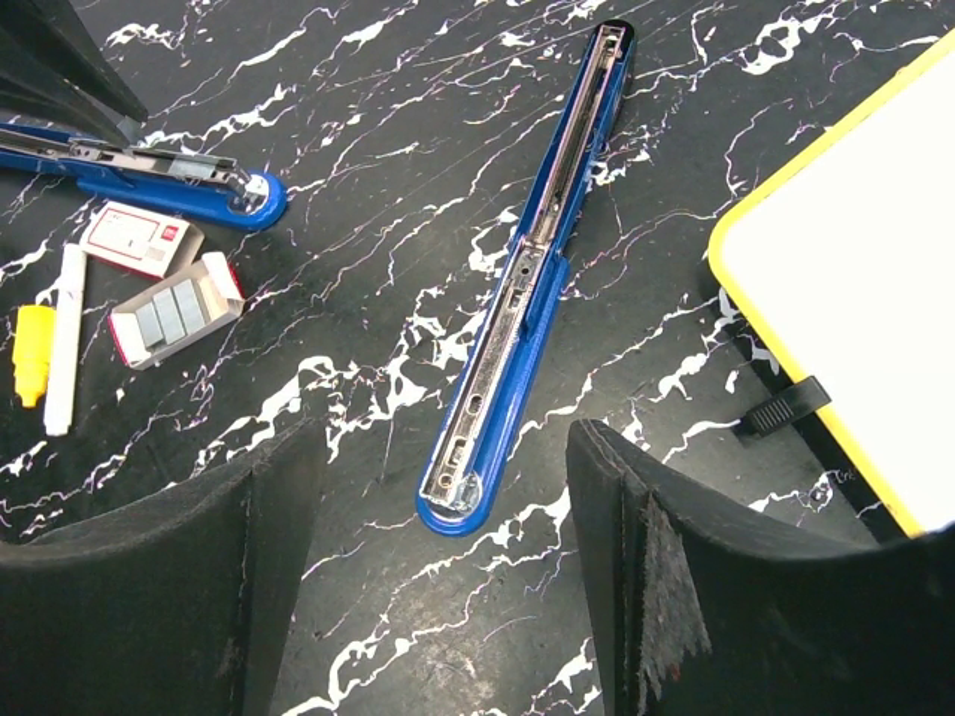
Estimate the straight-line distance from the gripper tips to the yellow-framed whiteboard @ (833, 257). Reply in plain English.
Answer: From the end effector fingertips to the yellow-framed whiteboard @ (833, 257) it is 188 mm.
